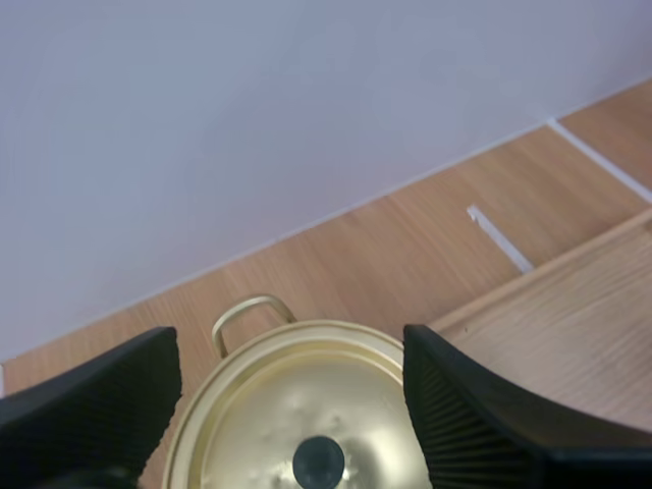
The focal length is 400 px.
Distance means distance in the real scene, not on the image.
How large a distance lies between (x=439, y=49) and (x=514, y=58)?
9.6 cm

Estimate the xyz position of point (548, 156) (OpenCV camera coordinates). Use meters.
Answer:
(0.240, -0.097, 0.439)

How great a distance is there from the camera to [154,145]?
24.8 cm

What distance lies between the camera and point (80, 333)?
0.349 metres

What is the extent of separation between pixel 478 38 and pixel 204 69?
213 millimetres

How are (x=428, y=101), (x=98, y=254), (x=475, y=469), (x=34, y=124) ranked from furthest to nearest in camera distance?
(x=428, y=101) > (x=98, y=254) > (x=34, y=124) > (x=475, y=469)

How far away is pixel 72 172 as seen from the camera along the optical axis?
23.6 centimetres

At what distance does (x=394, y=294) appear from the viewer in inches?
13.95

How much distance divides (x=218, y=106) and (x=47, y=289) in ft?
0.647

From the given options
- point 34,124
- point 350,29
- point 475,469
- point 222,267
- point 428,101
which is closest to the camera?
point 475,469

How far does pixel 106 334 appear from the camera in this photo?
0.347m

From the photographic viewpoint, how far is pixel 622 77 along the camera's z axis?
0.469 meters

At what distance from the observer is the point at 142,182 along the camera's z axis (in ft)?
0.870

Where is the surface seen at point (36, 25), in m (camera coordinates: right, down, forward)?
(-0.132, -0.096, 0.174)

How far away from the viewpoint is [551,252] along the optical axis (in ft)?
1.213

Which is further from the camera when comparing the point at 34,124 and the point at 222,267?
the point at 222,267

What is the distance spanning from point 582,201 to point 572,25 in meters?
0.165

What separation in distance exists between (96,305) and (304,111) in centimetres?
24.2

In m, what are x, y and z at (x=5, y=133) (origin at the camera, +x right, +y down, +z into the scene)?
(-0.169, -0.056, 0.202)

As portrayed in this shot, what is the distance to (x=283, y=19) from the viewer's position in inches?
8.82

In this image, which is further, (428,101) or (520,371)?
(428,101)

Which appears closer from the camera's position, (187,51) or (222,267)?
(187,51)

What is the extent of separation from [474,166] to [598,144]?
148 mm
